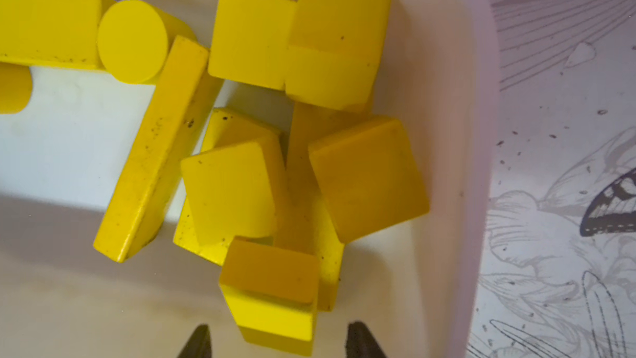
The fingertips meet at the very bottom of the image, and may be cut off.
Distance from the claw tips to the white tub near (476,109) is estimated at 3.0 inches.
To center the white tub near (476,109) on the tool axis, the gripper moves 1.9 inches right and 2.2 inches up.
